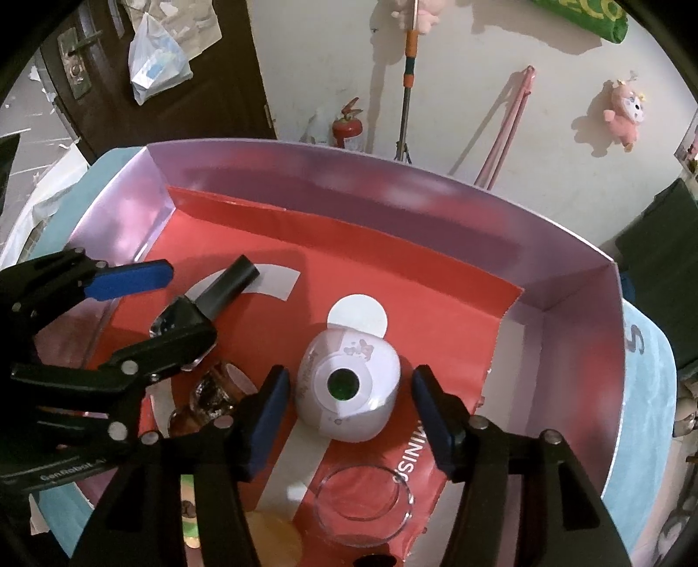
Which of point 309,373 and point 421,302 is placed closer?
point 309,373

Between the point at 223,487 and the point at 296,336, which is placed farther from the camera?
the point at 296,336

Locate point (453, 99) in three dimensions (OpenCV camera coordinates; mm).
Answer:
(374, -734, 705)

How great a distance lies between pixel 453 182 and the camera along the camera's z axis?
9.8 cm

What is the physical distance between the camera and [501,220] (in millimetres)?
102

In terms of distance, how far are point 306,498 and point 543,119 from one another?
1126 mm

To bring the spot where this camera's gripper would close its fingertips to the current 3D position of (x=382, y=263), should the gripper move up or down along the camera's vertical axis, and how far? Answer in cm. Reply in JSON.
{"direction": "up", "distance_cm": 5.8}

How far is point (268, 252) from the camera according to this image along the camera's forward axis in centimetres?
16.2

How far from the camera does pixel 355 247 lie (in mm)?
145

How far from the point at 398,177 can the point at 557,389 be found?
0.436 ft

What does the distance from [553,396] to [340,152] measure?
16.2 cm

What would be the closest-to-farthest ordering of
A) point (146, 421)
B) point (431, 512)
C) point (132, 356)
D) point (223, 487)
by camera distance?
1. point (223, 487)
2. point (132, 356)
3. point (431, 512)
4. point (146, 421)

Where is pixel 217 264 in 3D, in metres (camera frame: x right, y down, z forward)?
(-0.089, -0.026, 0.163)

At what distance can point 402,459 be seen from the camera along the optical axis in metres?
0.114

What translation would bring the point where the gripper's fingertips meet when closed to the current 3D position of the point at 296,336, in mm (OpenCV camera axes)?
(-30, -18, 14)

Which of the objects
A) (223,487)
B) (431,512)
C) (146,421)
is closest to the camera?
(223,487)

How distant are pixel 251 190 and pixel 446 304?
13.4 cm

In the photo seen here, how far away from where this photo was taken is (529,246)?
105mm

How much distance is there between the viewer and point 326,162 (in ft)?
0.374

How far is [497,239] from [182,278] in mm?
195

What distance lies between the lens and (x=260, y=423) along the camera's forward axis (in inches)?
3.12

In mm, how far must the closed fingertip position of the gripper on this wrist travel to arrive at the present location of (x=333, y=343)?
24

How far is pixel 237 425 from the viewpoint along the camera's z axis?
7.5 cm

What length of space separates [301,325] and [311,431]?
2.25 inches

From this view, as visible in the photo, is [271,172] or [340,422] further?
[271,172]

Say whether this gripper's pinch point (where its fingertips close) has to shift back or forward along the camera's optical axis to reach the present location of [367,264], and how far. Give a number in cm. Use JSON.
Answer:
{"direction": "forward", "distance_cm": 2.2}

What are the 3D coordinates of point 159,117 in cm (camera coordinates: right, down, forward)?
(-62.9, -61.4, 54.9)
